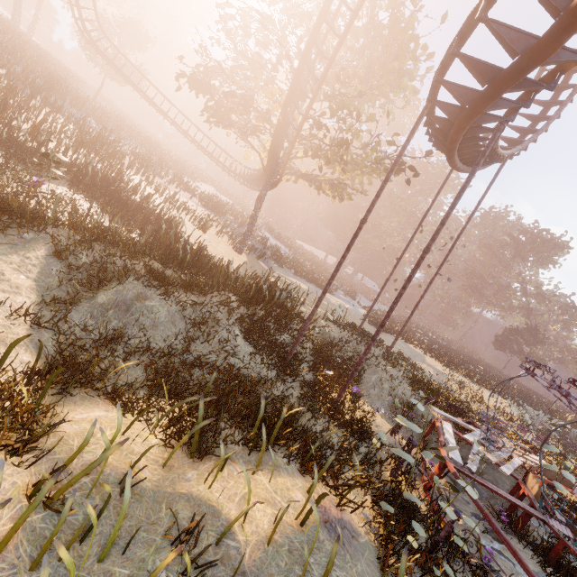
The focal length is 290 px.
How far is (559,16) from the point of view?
434 cm

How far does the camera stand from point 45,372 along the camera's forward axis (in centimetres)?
502

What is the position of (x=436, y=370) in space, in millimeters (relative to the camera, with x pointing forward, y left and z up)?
(22109, -11366, -6253)

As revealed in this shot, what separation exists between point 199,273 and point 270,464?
7.81 meters

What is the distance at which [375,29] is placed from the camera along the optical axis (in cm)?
1630

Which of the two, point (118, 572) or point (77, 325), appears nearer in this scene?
point (118, 572)

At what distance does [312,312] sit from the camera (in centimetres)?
970

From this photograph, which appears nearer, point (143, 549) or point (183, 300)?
point (143, 549)

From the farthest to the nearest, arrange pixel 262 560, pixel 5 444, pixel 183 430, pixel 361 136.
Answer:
pixel 361 136
pixel 183 430
pixel 262 560
pixel 5 444

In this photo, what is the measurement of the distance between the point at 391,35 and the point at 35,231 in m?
21.9

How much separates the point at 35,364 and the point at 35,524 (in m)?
2.69

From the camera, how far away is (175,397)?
663 cm

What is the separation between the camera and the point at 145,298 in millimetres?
7840

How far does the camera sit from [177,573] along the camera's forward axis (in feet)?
11.1

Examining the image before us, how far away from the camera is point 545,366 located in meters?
7.51

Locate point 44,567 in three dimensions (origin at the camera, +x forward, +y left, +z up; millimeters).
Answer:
(2295, 1940, -2220)

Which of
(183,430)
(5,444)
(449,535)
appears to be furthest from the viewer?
(449,535)

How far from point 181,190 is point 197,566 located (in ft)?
92.8

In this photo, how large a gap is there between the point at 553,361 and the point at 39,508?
3064 inches

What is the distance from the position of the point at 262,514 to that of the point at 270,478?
2.04ft

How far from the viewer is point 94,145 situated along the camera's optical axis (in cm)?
1795

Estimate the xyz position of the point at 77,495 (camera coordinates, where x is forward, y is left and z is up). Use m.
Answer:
(3.54, 2.58, -2.54)

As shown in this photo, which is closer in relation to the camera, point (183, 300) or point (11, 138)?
point (183, 300)
